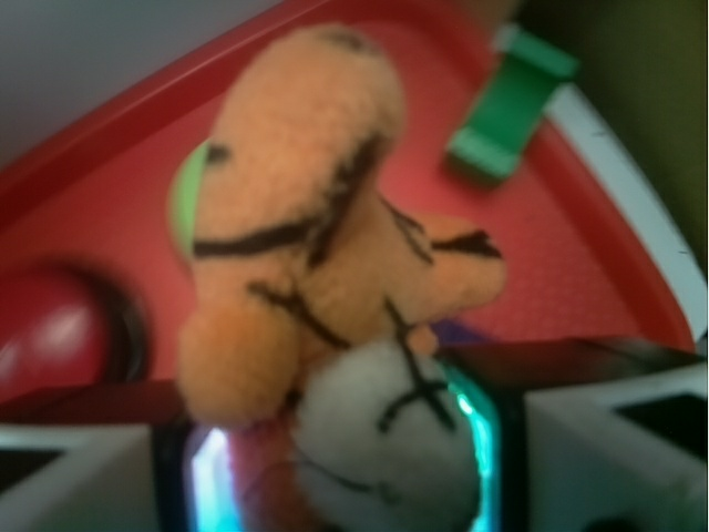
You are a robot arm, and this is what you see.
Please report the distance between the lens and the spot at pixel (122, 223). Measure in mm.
179 mm, roughly.
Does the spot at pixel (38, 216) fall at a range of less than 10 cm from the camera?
no
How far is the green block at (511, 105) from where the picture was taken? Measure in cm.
Close to 16.8 cm.
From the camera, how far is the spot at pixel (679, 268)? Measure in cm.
I'd say 19.4 cm.
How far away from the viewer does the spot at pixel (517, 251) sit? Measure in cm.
The depth is 18.6 cm.
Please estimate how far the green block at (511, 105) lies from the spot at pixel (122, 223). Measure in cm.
Roughly 19.8 cm in a straight line.
